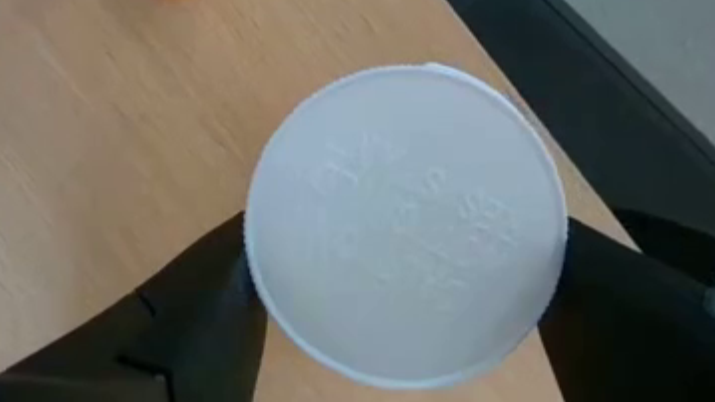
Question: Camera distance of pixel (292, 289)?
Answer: ~3.5 inches

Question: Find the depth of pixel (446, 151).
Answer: ~3.4 inches

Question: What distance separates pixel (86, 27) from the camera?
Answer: ~5.7 inches

